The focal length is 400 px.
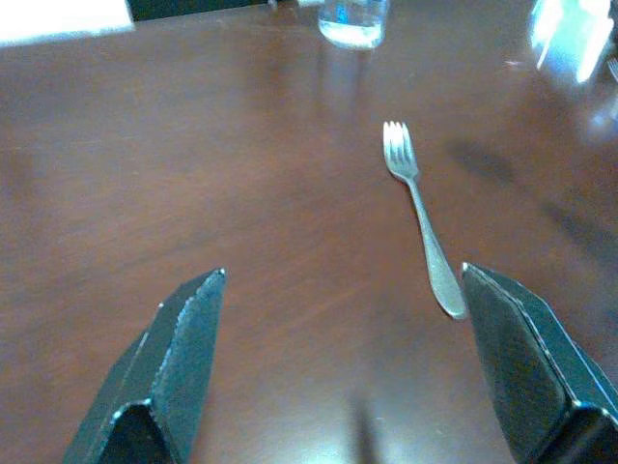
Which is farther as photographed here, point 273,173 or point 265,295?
point 273,173

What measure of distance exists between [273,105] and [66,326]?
24.6 centimetres

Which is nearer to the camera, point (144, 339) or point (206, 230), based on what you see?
point (144, 339)

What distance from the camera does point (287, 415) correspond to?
0.603 feet

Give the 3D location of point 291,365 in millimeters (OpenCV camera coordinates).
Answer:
(-10, 70, 199)

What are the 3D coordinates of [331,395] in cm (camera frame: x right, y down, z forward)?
(1.0, 8.2, 19.1)

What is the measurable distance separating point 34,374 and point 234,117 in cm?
24.0

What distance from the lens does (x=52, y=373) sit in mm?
189

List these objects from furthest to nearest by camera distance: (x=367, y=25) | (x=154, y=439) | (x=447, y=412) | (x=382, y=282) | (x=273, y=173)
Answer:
(x=367, y=25), (x=273, y=173), (x=382, y=282), (x=447, y=412), (x=154, y=439)

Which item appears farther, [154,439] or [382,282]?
[382,282]

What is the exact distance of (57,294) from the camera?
0.217 meters

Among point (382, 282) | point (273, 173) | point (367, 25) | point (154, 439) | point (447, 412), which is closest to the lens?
point (154, 439)

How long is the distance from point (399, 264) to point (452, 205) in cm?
7.4

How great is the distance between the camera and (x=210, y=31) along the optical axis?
1.481ft

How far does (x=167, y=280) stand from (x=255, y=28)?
0.364m

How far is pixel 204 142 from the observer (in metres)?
0.316

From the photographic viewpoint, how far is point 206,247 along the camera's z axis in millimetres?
246

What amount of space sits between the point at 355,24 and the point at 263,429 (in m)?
0.412

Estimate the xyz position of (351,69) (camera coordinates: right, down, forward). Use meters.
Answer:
(0.043, -0.174, 0.414)

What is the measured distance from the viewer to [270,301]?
8.82 inches

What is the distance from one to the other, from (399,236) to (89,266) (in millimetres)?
197

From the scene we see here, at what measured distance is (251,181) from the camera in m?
0.289

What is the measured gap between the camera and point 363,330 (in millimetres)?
215
